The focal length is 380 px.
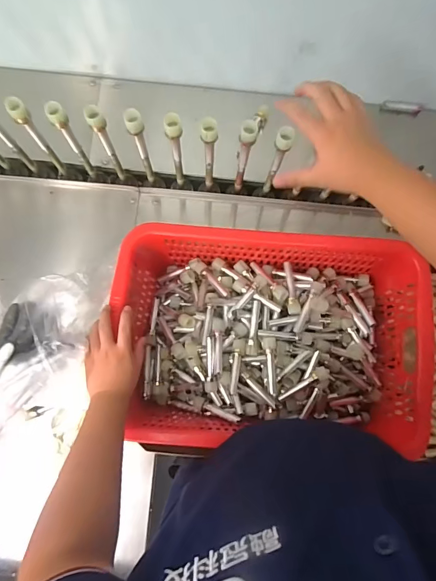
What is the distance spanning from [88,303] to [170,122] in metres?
0.311

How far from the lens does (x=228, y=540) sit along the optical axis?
24.0 cm

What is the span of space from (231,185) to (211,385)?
35.5cm

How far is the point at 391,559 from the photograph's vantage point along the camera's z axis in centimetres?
19.2

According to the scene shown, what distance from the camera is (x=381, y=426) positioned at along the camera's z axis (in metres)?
0.645

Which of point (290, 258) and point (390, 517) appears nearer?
point (390, 517)

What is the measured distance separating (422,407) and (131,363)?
18.12 inches

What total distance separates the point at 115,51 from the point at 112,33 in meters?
0.035

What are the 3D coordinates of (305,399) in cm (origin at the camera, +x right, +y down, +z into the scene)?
(15.6, 19.5, 67.0)

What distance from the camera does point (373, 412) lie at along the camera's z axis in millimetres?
692

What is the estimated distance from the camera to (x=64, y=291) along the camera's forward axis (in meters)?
0.617

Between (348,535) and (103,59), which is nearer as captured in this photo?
(348,535)

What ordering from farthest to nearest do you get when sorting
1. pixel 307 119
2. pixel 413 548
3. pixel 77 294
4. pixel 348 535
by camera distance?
1. pixel 77 294
2. pixel 307 119
3. pixel 348 535
4. pixel 413 548

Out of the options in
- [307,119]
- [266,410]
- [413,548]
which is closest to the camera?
[413,548]

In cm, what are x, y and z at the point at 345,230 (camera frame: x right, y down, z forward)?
(24.2, -11.3, 72.7)

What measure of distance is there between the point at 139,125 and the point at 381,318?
541mm

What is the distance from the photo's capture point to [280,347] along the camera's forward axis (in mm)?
660

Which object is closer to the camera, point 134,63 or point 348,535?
point 348,535

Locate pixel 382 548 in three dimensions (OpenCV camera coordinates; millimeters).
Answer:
(89, 140, 200)

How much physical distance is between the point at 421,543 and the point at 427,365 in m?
0.462

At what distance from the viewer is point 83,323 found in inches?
24.12

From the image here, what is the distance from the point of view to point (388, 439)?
0.614 m

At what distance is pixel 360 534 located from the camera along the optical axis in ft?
0.700
